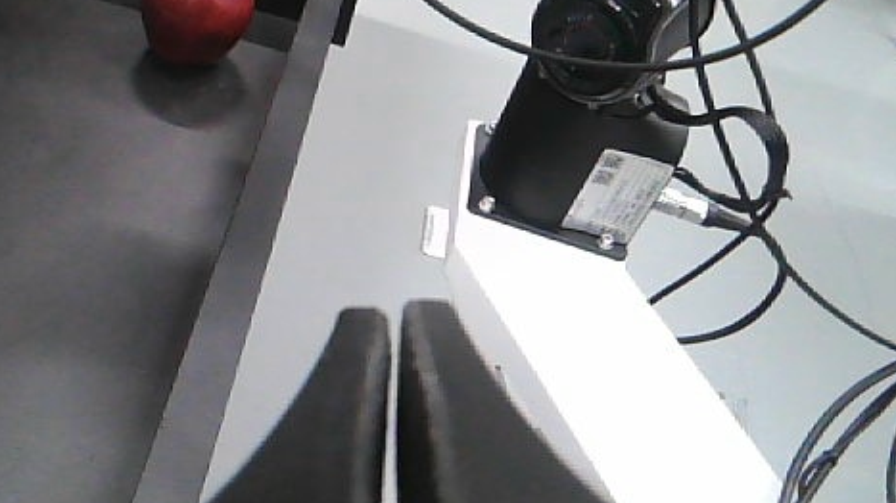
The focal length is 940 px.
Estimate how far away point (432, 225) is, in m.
0.540
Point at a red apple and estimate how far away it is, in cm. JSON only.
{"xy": [198, 2], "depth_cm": 63.4}
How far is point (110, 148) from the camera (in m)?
0.601
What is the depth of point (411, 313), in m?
0.111
